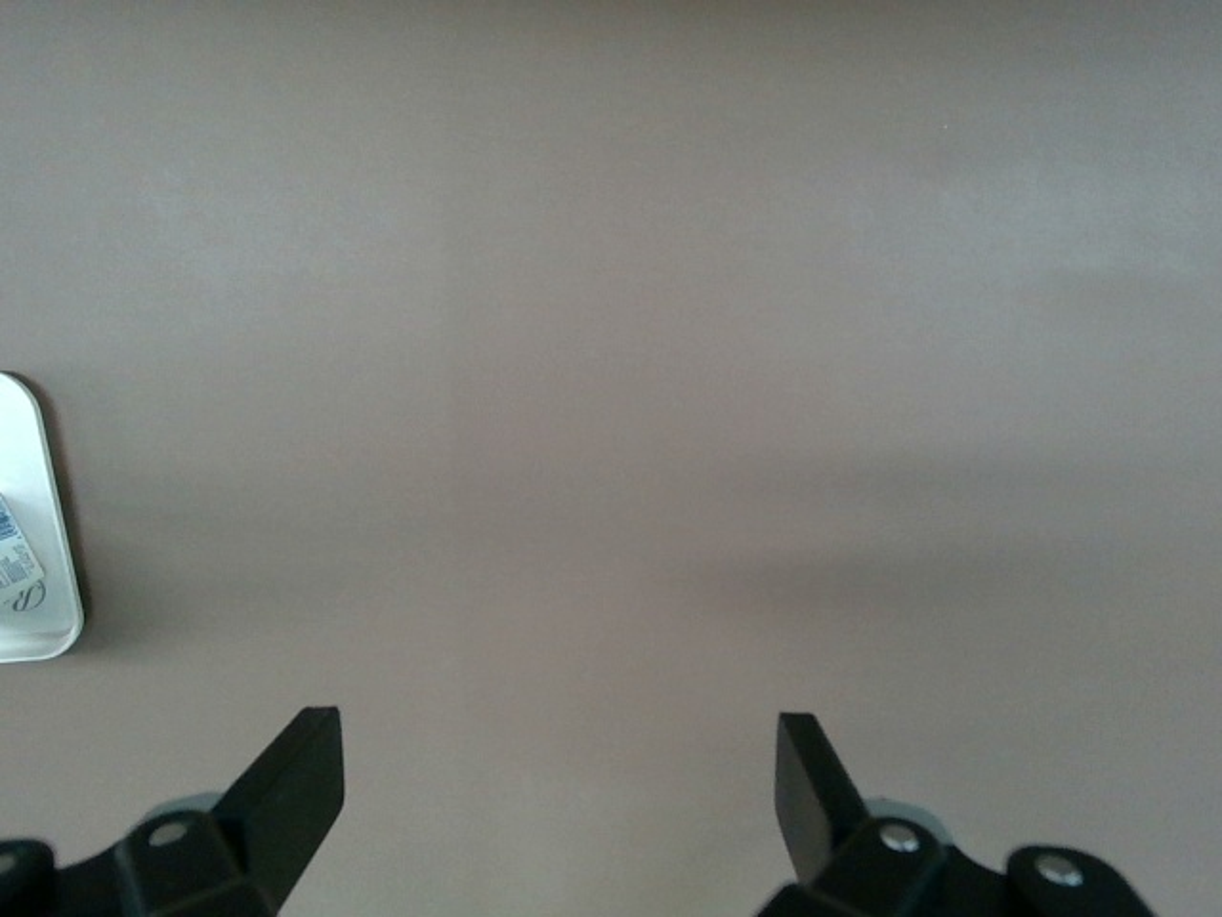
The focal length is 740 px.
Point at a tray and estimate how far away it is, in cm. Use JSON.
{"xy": [42, 461], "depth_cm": 53.3}
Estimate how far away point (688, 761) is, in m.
0.609
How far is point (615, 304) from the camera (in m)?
0.535
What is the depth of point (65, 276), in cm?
51.6
